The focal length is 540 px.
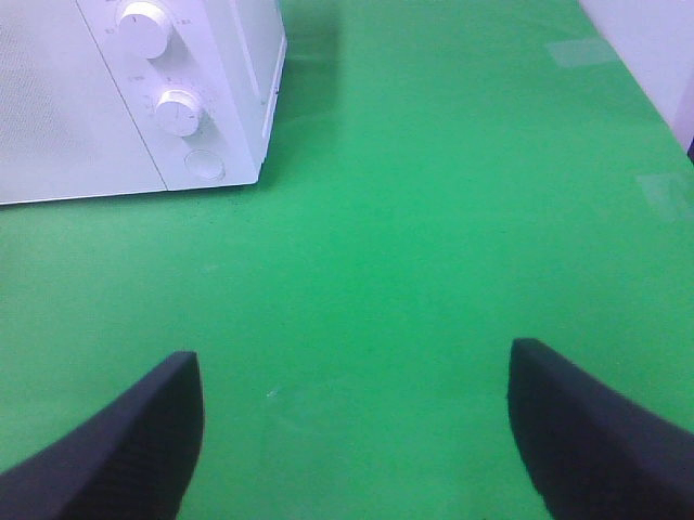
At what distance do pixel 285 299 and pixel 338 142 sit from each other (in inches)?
8.43

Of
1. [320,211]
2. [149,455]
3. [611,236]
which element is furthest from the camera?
[320,211]

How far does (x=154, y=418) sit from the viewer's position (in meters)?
0.092

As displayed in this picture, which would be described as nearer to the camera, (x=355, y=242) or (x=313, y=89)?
(x=355, y=242)

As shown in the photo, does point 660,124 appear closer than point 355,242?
No

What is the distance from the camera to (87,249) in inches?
20.64

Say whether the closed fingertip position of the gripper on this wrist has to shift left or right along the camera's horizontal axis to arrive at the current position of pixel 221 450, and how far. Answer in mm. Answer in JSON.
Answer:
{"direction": "left", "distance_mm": 87}

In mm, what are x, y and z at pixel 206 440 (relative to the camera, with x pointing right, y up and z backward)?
(-99, -140, -382)

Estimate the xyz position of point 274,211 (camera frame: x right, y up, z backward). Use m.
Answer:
(-0.071, 0.028, -0.531)

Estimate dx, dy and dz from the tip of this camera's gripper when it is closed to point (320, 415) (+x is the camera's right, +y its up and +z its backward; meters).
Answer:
(-0.019, -0.093, -0.264)

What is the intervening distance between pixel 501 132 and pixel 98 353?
0.439 metres

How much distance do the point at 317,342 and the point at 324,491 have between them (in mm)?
110

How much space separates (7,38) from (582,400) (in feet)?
1.625

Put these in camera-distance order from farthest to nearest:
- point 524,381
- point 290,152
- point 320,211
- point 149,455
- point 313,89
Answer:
point 313,89
point 290,152
point 320,211
point 524,381
point 149,455

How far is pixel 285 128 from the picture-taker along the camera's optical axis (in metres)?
0.622

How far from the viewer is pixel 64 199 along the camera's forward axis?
0.577 m

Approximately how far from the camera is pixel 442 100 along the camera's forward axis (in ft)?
2.056

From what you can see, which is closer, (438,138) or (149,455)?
(149,455)

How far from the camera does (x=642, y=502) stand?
7.2cm

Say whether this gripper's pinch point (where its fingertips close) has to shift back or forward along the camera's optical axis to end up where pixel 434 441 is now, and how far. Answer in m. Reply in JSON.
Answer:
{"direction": "forward", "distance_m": 0.243}

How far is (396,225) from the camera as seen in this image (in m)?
0.501

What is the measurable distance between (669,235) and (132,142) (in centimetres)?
47.7

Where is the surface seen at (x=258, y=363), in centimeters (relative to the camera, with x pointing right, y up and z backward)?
(-6.8, -9.5, -41.8)

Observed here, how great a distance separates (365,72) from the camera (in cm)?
68.5

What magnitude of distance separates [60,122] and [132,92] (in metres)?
0.082

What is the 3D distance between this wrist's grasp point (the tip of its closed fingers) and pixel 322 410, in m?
0.281

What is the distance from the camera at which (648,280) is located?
43.1 cm
